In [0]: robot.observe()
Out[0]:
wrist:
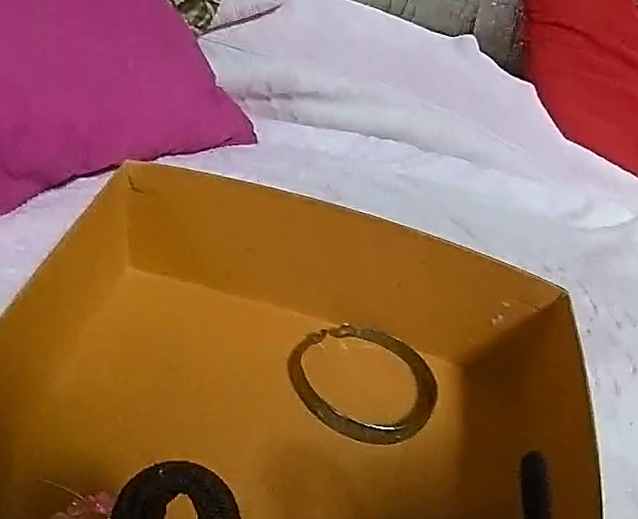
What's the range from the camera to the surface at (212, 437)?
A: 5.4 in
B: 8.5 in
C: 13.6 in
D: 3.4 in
B
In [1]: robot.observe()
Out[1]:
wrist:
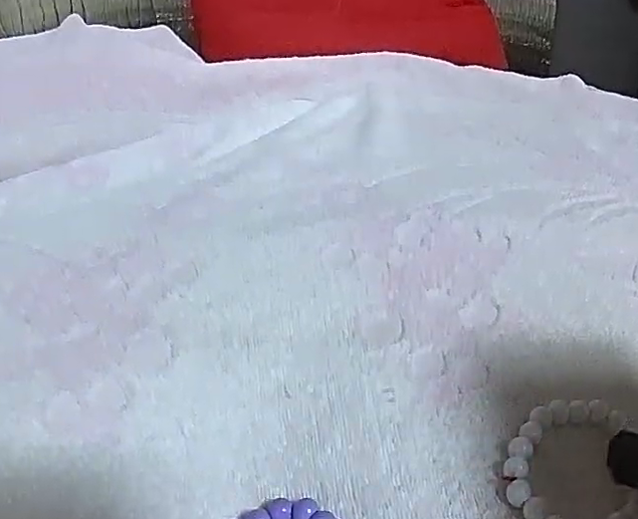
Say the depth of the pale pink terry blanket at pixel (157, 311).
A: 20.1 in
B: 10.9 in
B
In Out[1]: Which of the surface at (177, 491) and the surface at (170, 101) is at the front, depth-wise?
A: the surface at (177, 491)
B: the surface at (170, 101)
A
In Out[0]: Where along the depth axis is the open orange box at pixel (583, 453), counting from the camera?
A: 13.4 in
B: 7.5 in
B
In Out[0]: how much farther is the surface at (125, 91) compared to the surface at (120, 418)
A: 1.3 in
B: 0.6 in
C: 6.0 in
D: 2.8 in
C
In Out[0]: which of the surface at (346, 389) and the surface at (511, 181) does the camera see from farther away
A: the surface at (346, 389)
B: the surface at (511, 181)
B
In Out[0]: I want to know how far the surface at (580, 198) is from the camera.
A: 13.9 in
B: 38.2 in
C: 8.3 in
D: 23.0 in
D
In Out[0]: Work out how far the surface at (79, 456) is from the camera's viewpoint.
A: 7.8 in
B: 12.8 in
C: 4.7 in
A
